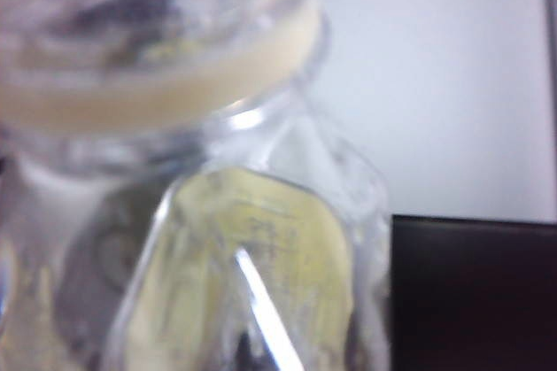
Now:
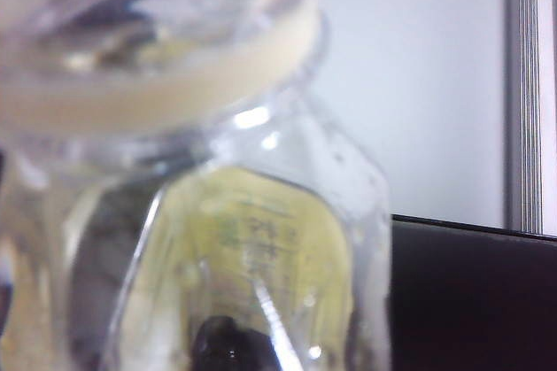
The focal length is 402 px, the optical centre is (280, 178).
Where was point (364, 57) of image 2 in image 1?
[400, 57]
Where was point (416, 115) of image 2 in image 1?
[458, 110]
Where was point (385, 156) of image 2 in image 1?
[429, 154]
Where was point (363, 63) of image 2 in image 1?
[400, 63]
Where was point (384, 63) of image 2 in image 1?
[421, 61]
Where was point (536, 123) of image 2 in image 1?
out of view
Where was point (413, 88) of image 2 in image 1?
[454, 82]
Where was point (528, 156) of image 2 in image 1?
out of view
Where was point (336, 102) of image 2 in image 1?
[376, 105]
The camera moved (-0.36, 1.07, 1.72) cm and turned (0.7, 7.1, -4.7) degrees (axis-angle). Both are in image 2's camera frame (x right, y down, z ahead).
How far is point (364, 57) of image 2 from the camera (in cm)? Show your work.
Match in image 1: (400, 57)
Lens distortion: small
Without the rotation = (400, 57) rotated by (-0.7, -7.1, 4.7) degrees = (356, 74)
Parallax in y = 74 - 57 = 17 px
Pixels from centre = 74 - 178 = -104 px
Depth = (focal length * move down - pixels from centre * move ahead) / parallax = (402 * 1.07 - (-104) * 1.72) / 17 = (430.14 - (-178.88)) / 17 = 609.02 / 17 = 35.8 cm
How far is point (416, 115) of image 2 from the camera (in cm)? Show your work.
Match in image 1: (458, 110)
Lens distortion: small
Without the rotation = (458, 110) rotated by (-0.7, -7.1, 4.7) degrees = (405, 130)
Parallax in y = 130 - 115 = 15 px
Pixels from centre = 130 - 178 = -48 px
Depth = (focal length * move down - pixels from centre * move ahead) / parallax = (402 * 1.07 - (-48) * 1.72) / 15 = (430.14 - (-82.56)) / 15 = 512.7 / 15 = 34.2 cm
